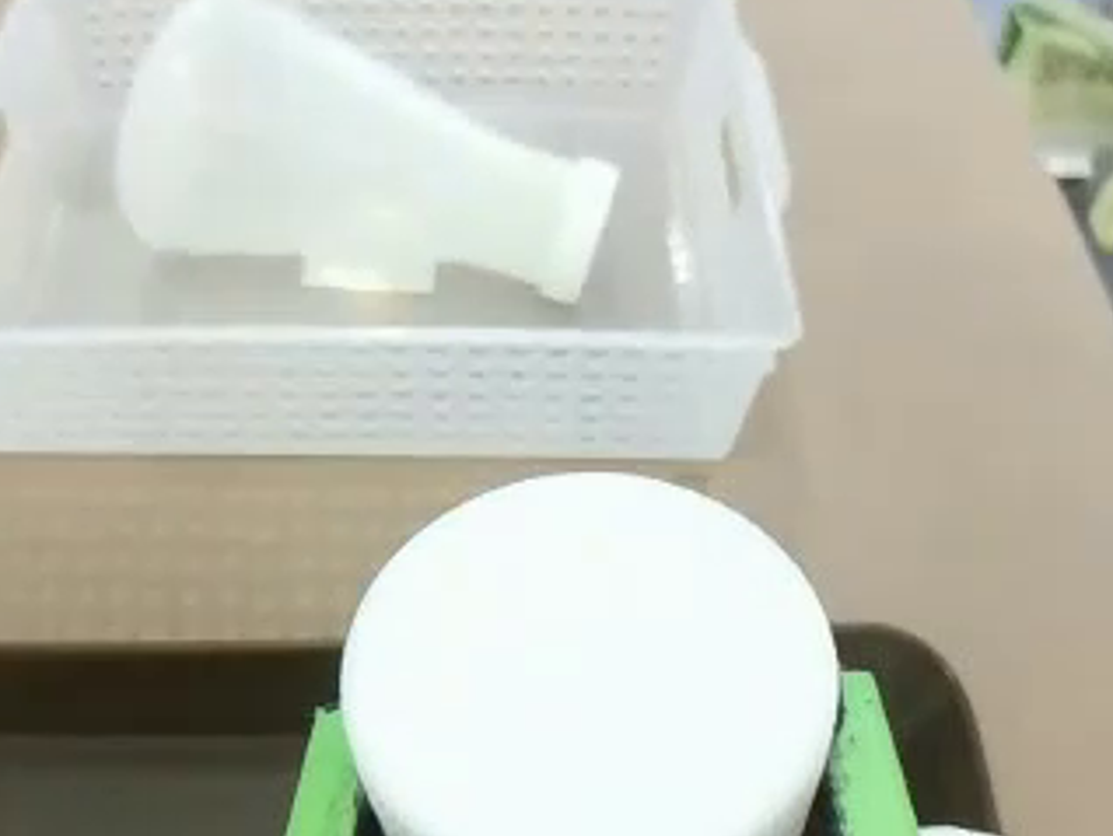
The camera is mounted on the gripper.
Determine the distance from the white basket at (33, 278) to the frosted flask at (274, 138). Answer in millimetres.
123 millimetres

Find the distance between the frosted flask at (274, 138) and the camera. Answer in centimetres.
40.9 centimetres

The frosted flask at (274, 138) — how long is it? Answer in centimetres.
16.9 centimetres

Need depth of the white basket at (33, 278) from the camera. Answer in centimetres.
45.4 centimetres

